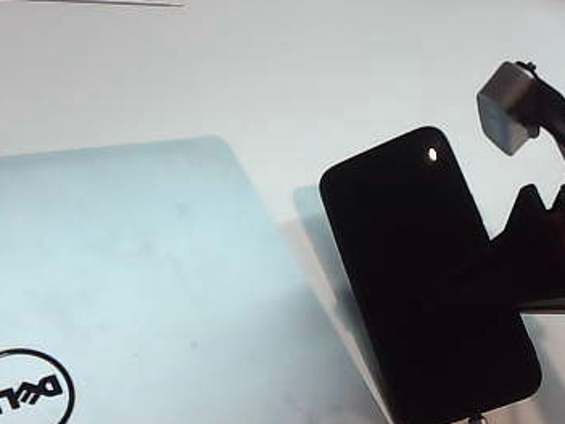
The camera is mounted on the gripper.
**What width must the gripper clear to close on the black phone?**
around 72 millimetres

**What's your best estimate of how long the black phone is?**
around 159 millimetres

